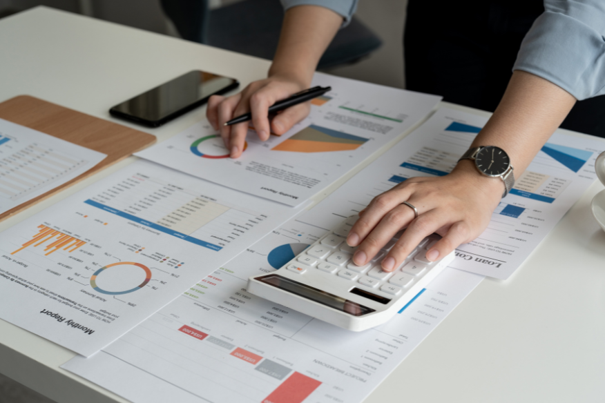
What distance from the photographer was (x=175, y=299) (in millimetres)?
601

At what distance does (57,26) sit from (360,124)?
776 millimetres

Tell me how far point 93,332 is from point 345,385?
24cm

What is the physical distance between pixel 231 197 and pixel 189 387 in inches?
12.6

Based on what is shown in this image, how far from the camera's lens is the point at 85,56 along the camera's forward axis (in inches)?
46.5

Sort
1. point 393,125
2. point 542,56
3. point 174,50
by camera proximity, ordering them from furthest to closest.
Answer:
point 174,50, point 393,125, point 542,56

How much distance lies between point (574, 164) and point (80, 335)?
669mm

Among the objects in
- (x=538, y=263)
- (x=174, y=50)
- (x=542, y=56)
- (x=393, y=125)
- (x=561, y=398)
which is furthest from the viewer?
(x=174, y=50)

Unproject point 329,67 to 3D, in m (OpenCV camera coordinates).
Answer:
(0.09, -0.44, 1.94)

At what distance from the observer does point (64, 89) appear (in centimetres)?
106

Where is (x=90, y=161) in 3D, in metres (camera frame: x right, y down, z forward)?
(-0.30, -0.06, 0.85)

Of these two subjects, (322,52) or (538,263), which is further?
(322,52)

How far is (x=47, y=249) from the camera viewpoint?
68 centimetres

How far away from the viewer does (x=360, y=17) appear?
114 inches

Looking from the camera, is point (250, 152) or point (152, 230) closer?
point (152, 230)

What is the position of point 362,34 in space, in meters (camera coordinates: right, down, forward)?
(0.21, -0.58, 2.05)

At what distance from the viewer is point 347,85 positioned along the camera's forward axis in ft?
3.55

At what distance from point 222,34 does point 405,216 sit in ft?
5.05

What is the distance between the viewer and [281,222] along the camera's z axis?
72 centimetres

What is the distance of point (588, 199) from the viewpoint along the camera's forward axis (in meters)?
0.75

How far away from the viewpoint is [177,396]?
0.49 meters

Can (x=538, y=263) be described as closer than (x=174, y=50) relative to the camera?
Yes

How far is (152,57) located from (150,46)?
58 mm
